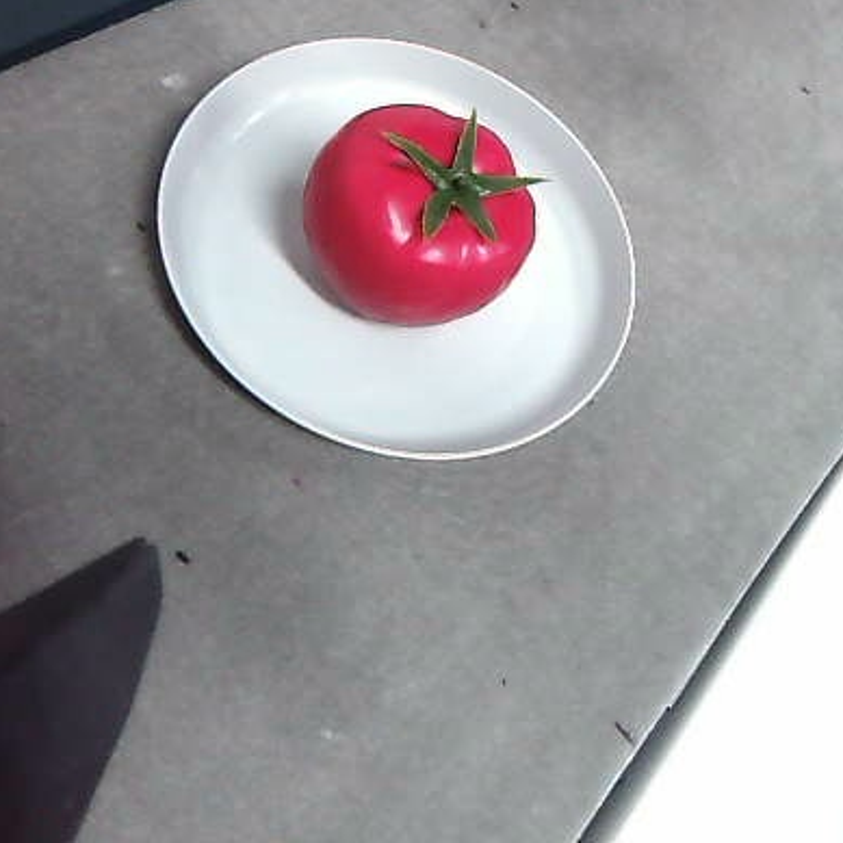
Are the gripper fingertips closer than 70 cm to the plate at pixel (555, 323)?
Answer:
yes
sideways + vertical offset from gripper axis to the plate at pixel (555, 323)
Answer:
right: 1.0 cm / down: 7.0 cm
